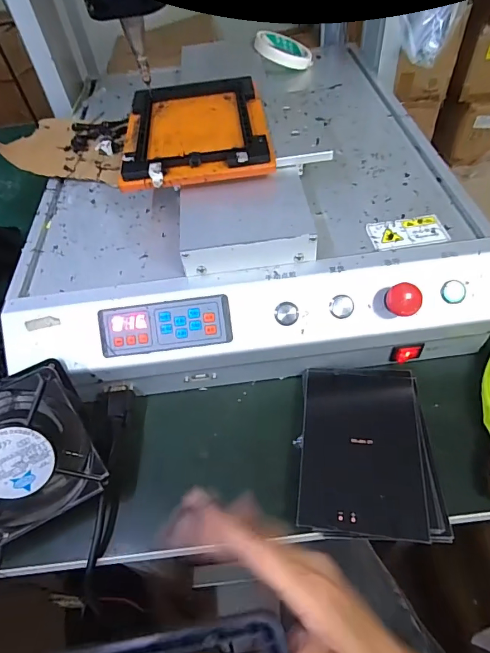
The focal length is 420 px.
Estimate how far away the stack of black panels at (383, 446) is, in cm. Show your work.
Opposite edges: (372, 369), (372, 540)
Physical size ≈ 15.5 cm
Apparent size = 540 − 369 = 171 px
Depth = focal length × physical size / apparent size = 420 × 15.5 / 171 = 38.1 cm
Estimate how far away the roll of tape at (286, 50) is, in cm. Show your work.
Opposite edges: (254, 39), (312, 62)
Physical size ≈ 9.6 cm
Apparent size = √((312 − 254)² + (62 − 39)²) = 62 px
Depth = focal length × physical size / apparent size = 420 × 9.6 / 62 = 65.0 cm
